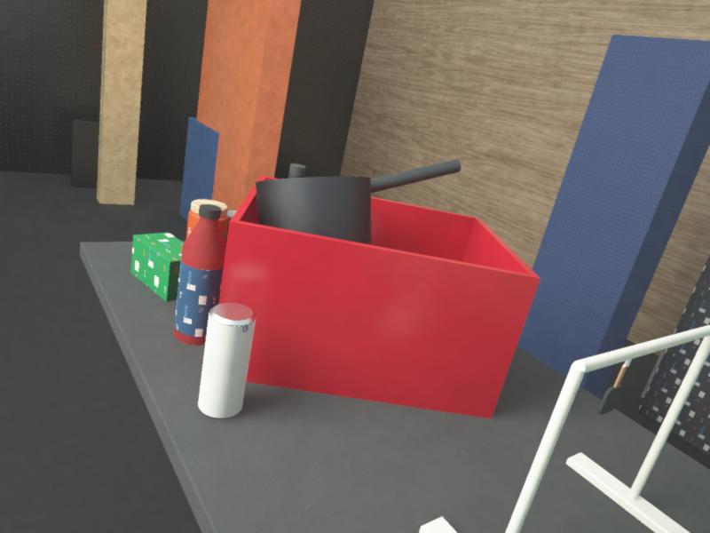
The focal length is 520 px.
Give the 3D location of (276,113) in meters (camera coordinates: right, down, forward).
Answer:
(-0.391, -0.763, 2.604)

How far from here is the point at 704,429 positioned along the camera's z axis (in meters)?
2.046

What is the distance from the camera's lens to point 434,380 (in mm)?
723

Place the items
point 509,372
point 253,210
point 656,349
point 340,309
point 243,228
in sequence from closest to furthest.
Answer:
point 656,349 → point 243,228 → point 340,309 → point 253,210 → point 509,372

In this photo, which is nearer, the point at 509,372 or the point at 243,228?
the point at 243,228

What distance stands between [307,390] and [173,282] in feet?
1.039

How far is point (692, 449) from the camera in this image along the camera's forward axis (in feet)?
6.773

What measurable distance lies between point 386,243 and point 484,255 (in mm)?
182

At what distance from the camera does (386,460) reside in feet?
2.037

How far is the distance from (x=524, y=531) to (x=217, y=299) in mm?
493

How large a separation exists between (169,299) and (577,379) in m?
0.683

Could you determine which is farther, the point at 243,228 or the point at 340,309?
the point at 340,309

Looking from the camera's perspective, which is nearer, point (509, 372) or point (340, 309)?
point (340, 309)

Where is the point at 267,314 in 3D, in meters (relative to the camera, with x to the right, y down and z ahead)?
(-0.113, 0.062, 0.677)

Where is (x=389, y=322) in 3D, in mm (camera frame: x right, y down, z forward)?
(45, 73, 689)

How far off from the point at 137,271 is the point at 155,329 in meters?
0.191

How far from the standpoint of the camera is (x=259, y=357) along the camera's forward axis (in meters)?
0.699

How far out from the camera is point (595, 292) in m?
1.714

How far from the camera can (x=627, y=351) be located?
43.4 centimetres

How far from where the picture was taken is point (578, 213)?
68.98 inches

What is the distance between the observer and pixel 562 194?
5.896ft

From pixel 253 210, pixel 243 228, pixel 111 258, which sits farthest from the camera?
pixel 111 258

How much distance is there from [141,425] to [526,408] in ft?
3.959
